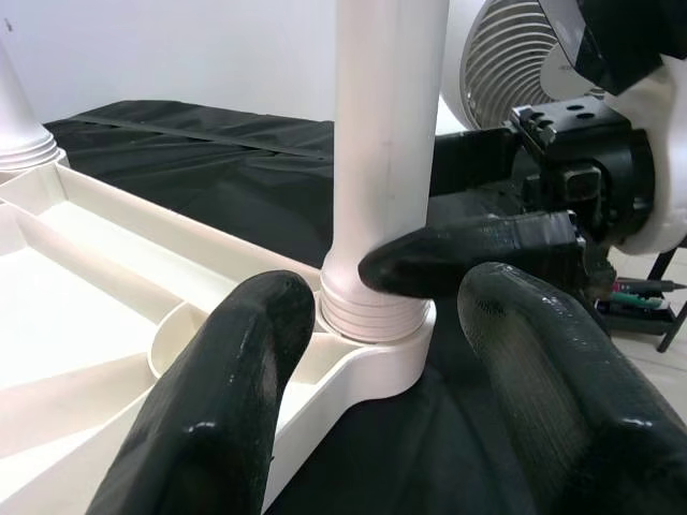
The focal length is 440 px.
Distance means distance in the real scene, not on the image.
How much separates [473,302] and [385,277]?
0.056 metres

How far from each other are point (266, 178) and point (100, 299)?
0.167 m

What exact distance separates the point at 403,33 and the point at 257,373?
0.371 feet

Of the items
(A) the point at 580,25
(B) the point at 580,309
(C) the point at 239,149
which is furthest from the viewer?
(C) the point at 239,149

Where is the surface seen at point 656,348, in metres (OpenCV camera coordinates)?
(0.735, 0.219, 1.038)

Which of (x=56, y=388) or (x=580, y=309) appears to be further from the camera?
(x=56, y=388)

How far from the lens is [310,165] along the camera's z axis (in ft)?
1.281

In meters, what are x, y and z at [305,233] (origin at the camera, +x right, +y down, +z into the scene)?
(-0.029, -0.015, 0.295)

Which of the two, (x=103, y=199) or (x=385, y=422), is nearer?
(x=385, y=422)

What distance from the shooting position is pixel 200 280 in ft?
0.821

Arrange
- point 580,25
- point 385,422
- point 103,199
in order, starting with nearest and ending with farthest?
1. point 580,25
2. point 385,422
3. point 103,199

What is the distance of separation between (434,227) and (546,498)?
9.2 centimetres

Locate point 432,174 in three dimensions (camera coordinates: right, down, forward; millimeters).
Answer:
(36, -35, 187)

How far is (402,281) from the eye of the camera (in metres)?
0.147

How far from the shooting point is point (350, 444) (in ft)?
0.593

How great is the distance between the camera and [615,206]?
5.79 inches

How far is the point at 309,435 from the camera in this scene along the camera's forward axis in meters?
0.161

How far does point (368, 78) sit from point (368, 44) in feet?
0.033

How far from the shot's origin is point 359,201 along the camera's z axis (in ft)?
0.509

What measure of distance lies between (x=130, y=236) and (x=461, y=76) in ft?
1.211

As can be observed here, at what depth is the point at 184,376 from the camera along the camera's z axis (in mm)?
62

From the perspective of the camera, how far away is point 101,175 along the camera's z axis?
369 mm

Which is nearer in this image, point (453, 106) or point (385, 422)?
point (385, 422)
